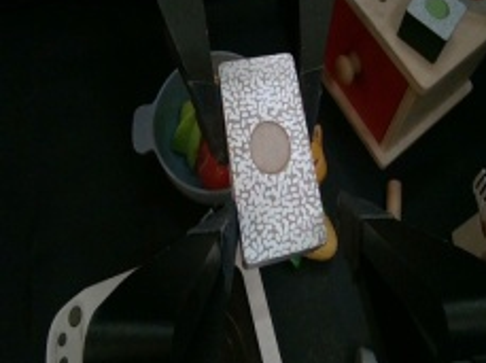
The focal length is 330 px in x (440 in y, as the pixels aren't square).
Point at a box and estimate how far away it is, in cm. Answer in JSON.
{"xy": [272, 149], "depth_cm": 15.5}
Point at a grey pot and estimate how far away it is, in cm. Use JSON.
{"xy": [183, 126], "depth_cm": 32.6}
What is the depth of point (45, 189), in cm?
34.9
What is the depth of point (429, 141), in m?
0.38
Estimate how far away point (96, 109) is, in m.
0.39
